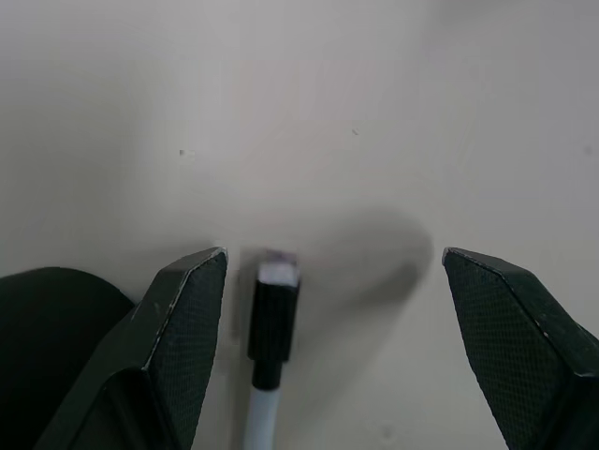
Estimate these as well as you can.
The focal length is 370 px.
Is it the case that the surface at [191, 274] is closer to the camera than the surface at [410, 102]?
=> yes
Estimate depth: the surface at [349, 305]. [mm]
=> 107 millimeters
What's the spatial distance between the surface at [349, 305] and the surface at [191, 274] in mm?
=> 49 millimeters
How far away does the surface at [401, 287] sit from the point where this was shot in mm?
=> 106 millimeters
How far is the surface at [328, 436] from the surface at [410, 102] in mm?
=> 101 millimeters
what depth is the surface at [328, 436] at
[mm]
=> 114 millimeters
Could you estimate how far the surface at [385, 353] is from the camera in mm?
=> 109 millimeters
